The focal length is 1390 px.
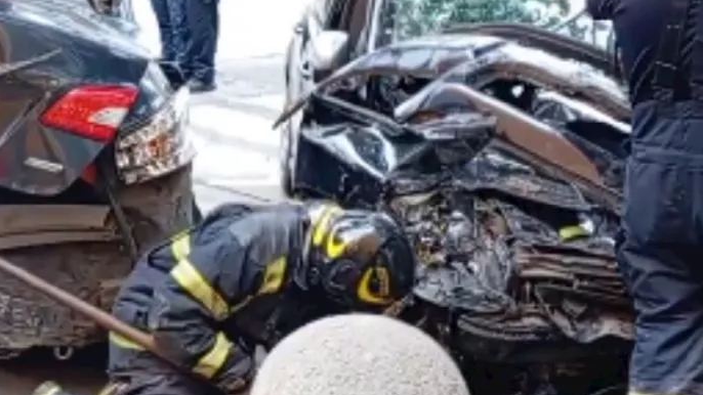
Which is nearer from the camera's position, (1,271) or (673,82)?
(673,82)

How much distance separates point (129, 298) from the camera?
3760mm

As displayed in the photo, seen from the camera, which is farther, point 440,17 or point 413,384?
point 440,17

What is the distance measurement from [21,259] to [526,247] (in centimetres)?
171

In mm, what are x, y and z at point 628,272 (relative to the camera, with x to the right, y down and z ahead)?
(686, 186, 3497)

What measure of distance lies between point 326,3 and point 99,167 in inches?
86.7

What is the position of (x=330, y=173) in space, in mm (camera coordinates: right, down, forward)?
(-69, -79, 4557)

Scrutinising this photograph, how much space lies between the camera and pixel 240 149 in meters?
8.53

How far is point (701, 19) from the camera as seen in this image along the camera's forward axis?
3.22m

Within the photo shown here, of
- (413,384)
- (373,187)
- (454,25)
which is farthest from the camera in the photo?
(454,25)

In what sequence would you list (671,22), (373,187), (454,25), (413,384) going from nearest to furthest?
(413,384)
(671,22)
(373,187)
(454,25)

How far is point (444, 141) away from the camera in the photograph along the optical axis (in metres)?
3.92

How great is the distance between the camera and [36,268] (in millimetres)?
4420

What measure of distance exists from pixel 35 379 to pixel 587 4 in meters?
2.39

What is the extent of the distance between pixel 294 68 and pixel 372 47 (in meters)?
1.34

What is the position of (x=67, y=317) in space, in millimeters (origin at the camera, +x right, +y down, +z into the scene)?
(-905, 384, 4398)

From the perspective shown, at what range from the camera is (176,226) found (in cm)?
457

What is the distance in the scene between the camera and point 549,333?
3.52m

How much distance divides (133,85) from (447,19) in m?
1.56

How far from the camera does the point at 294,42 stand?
6803mm

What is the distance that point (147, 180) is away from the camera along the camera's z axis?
445 cm

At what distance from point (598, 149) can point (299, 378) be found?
5.83 ft

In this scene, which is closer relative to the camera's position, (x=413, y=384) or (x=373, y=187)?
(x=413, y=384)
